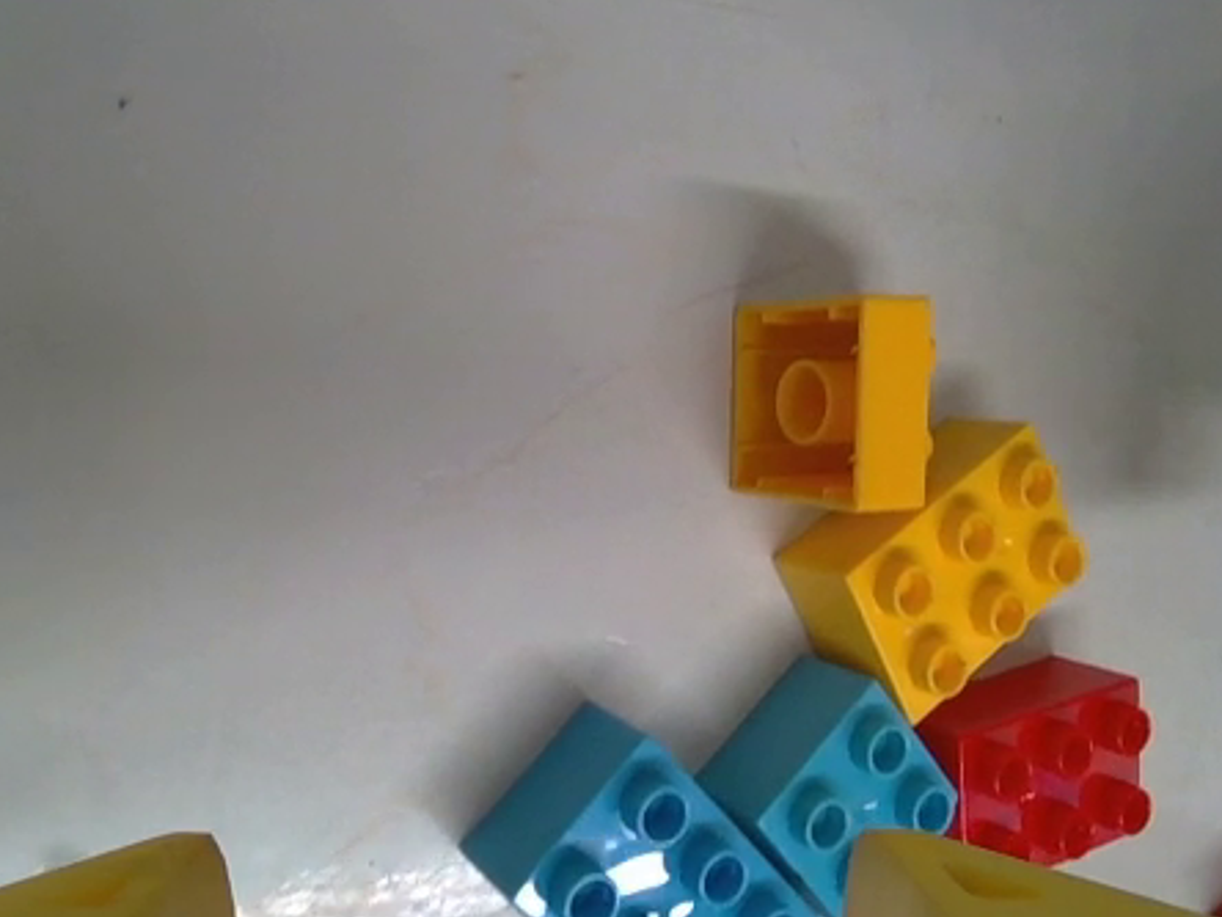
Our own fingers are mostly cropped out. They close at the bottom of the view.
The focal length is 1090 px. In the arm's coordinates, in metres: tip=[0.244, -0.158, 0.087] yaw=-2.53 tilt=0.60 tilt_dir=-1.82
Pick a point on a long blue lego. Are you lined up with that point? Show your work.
Long blue lego: pixel (606, 844)
Spot straight below the gripper: (311, 699)
Error right in the image: about 0.038 m
Error up in the image: about -0.023 m
Image right, in the arm's axes = (cos(yaw), sin(yaw)) = (cos(-2.53), sin(-2.53)) = (-0.819, -0.574)
Image up, in the arm's axes = (-sin(yaw), cos(yaw)) = (0.574, -0.819)
Move = error right * image right + error up * image up = 0.038 * (-0.819, -0.574) + (-0.023) * (0.574, -0.819) = (-0.044, -0.003) m
Target = tip + move = (0.244, -0.158) + (-0.044, -0.003) = (0.200, -0.161) m
Distance to move = sqrt((-0.044)^2 + (-0.003)^2) = 0.044 m
Lined up (within 0.02 m)? 0.044 >= 0.02, so no
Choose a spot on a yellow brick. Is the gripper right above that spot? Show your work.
Yellow brick: pixel (906, 596)
Spot straight below the gripper: (311, 699)
Error right in the image: about 0.095 m
Error up in the image: about 0.009 m
Image right, in the arm's axes = (cos(yaw), sin(yaw)) = (cos(-2.53), sin(-2.53)) = (-0.819, -0.574)
Image up, in the arm's axes = (-sin(yaw), cos(yaw)) = (0.574, -0.819)
Move = error right * image right + error up * image up = 0.095 * (-0.819, -0.574) + 0.009 * (0.574, -0.819) = (-0.073, -0.062) m
Target = tip + move = (0.244, -0.158) + (-0.073, -0.062) = (0.171, -0.220) m
Distance to move = sqrt((-0.073)^2 + (-0.062)^2) = 0.096 m
Lined up (within 0.02 m)? 0.096 >= 0.02, so no
